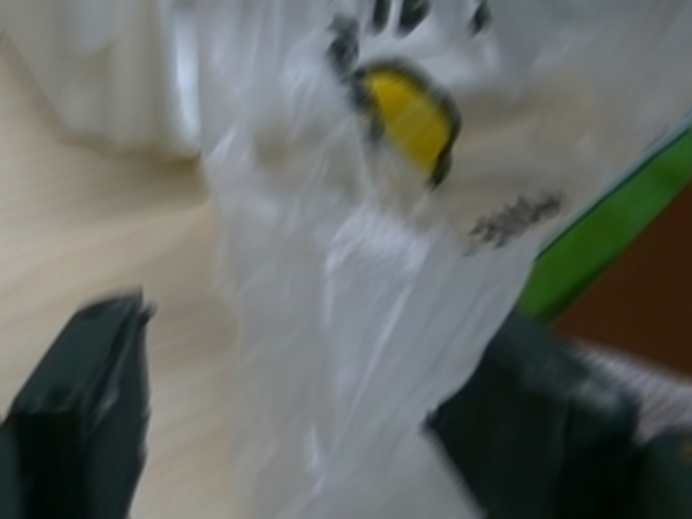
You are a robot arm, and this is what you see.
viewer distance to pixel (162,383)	18.8cm
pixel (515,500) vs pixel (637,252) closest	Pixel (515,500)
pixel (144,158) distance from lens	25.2cm
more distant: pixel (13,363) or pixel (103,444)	Pixel (13,363)
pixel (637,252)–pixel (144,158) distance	18.3cm
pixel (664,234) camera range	14.3cm
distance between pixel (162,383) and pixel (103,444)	12.0cm
